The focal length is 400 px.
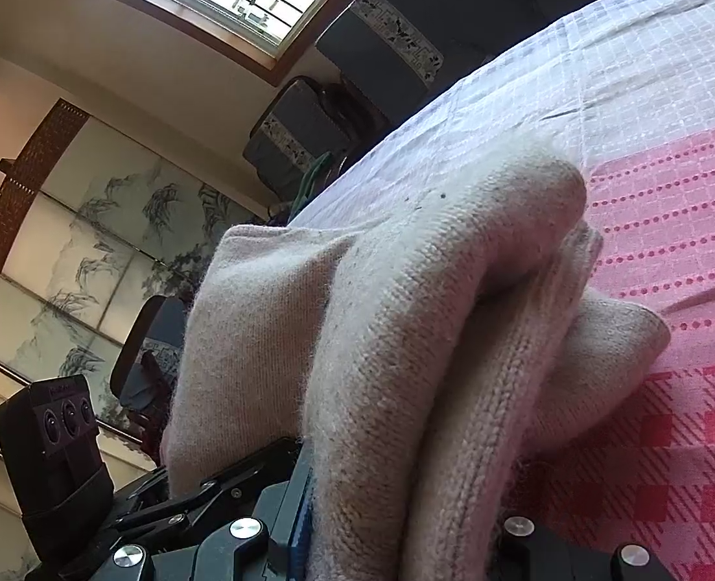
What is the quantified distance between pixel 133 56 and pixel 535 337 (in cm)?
220.2

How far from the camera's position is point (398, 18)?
3.289ft

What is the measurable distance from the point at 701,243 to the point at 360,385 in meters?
0.142

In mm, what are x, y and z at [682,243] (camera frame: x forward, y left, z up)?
(120, -128, 25)

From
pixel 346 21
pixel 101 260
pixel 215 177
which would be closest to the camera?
pixel 346 21

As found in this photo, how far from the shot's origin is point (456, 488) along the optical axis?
0.218ft

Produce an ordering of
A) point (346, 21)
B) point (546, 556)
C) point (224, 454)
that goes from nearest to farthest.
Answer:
point (546, 556) → point (224, 454) → point (346, 21)

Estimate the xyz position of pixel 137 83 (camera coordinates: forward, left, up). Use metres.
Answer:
(1.664, 1.148, 1.128)

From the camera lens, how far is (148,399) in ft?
4.736

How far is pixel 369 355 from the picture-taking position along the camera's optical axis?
0.077m

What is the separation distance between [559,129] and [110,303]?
211.6cm

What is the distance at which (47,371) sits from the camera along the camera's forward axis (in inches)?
62.81

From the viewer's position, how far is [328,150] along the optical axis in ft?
5.001

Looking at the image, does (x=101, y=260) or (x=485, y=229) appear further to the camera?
(x=101, y=260)

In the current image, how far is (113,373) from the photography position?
156.6 cm

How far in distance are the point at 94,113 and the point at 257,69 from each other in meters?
1.003

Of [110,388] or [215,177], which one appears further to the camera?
[215,177]

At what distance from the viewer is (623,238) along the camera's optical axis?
14.8 cm

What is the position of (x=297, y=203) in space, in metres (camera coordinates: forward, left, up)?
(1.350, 0.207, 0.300)

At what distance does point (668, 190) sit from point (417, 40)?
3.774 feet

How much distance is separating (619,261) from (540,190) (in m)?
0.097

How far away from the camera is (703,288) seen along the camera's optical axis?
10.4cm

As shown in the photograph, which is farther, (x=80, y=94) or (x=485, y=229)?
(x=80, y=94)
